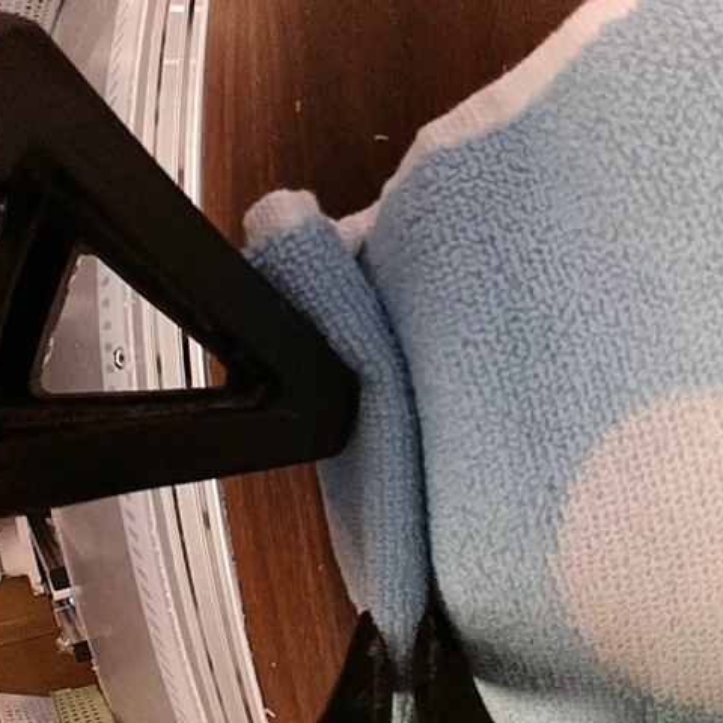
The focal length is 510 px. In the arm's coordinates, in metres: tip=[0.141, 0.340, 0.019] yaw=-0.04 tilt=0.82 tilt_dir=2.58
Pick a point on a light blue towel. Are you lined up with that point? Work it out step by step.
Light blue towel: pixel (597, 302)
Going straight down, the gripper lands at: (404, 631)
Gap right in the image ≈ 0.039 m
Gap up in the image ≈ 0.063 m
Image right, in the arm's axes = (cos(yaw), sin(yaw)) = (cos(-0.04), sin(-0.04)) = (0.999, -0.040)
Image up, in the arm's axes = (-sin(yaw), cos(yaw)) = (0.040, 0.999)
Move = gap right * image right + gap up * image up = 0.039 * (0.999, -0.040) + 0.063 * (0.040, 0.999) = (0.041, 0.061) m
New position = tip + move = (0.141, 0.340) + (0.041, 0.061) = (0.182, 0.401) m
Distance to move = sqrt(0.041^2 + 0.061^2) = 0.073 m
Lined up (within 0.02 m)? 0.073 >= 0.02, so no
